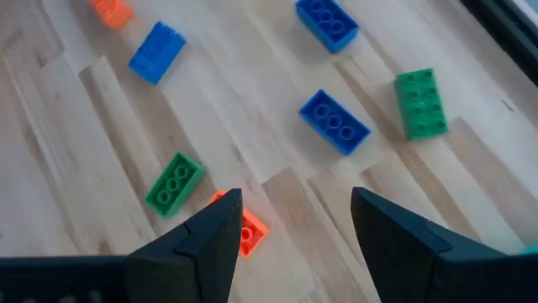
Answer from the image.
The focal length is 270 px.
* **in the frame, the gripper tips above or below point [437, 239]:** above
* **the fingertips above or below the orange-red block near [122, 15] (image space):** below
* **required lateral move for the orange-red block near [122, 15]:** left
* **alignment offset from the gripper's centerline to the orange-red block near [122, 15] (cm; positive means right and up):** [-20, 10]
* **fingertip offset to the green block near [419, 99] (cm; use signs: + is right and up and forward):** [12, 1, 16]
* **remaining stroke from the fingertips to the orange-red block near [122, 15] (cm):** 28
